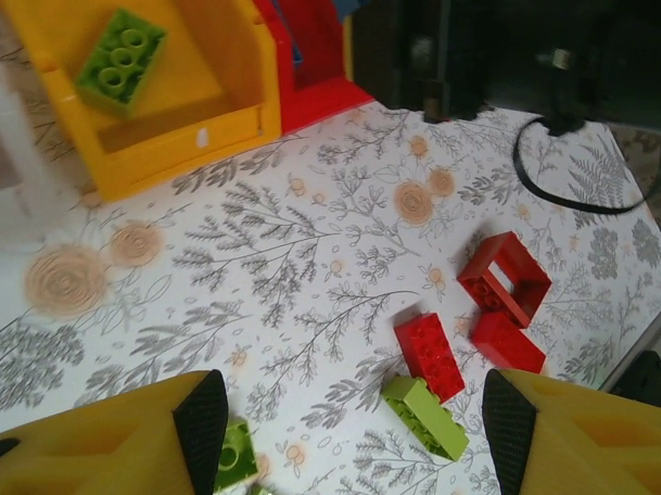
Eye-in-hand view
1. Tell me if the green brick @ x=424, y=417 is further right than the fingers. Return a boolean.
true
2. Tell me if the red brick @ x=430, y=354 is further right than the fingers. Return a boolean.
true
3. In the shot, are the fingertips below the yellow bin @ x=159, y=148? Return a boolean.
true
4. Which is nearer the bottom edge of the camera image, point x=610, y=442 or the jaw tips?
point x=610, y=442
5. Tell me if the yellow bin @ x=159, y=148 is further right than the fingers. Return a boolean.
false
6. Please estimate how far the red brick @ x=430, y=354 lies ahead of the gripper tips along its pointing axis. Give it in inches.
7.1 in
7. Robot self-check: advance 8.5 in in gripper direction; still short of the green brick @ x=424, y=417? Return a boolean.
false
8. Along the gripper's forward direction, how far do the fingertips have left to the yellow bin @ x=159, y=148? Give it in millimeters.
169 mm
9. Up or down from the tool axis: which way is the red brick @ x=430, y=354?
down
